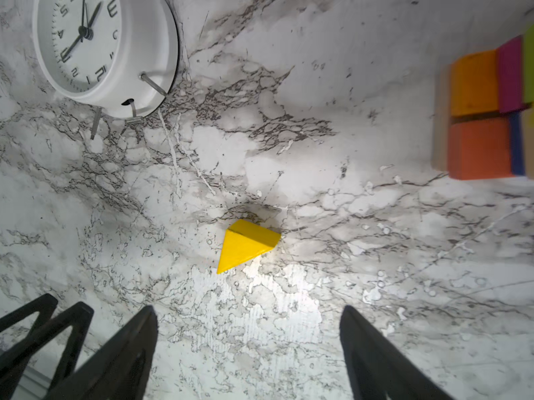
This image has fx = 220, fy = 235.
The white round clock near (x=106, y=46): does the gripper go up or down in its camera picture to point straight at it?

up

Does the white round clock near (x=106, y=46) lie left or right of the jaws?

left

Determine how far the end effector tips are from the yellow block near (x=249, y=240).

8.2 cm

Give me the depth of the white round clock near (x=106, y=46).

17.8 cm

